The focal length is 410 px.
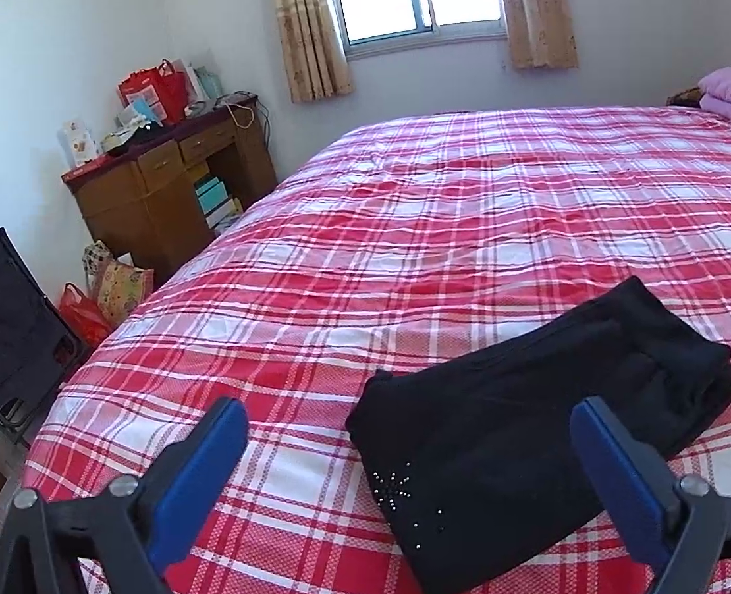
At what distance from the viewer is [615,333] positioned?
28.4 cm

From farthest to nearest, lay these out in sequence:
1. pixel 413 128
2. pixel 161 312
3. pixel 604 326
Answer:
pixel 413 128 > pixel 161 312 > pixel 604 326

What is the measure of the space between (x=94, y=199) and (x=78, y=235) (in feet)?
0.710

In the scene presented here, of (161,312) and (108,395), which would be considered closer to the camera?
(108,395)

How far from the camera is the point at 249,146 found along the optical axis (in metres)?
2.201

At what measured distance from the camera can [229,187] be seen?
224.1 centimetres

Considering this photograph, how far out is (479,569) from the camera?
183 mm

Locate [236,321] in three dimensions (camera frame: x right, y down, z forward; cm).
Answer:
(-14.6, 2.8, 44.0)

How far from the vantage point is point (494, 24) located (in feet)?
5.696

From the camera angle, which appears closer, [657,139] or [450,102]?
[657,139]

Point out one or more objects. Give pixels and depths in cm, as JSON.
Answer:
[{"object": "black pants", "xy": [538, 429], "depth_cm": 25.2}, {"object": "red plaid bed", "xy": [485, 204], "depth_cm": 60.4}]

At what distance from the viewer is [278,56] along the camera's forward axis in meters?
2.089

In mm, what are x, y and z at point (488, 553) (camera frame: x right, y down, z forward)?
(66, 149, 190)

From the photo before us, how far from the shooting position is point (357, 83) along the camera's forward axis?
2.096 meters

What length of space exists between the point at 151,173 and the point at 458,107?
162.0 cm

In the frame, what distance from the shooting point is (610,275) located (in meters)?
0.386

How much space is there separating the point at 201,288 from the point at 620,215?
604 millimetres

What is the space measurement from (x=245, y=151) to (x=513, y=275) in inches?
83.58
